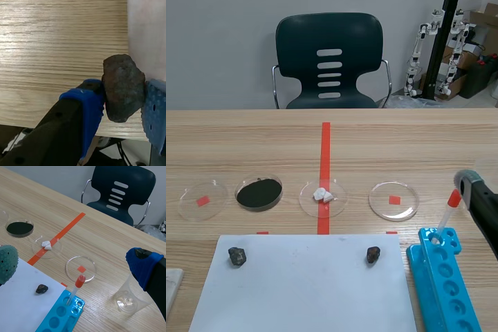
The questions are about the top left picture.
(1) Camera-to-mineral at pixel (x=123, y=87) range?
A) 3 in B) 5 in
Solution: B
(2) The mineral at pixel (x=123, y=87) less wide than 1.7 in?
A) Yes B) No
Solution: A
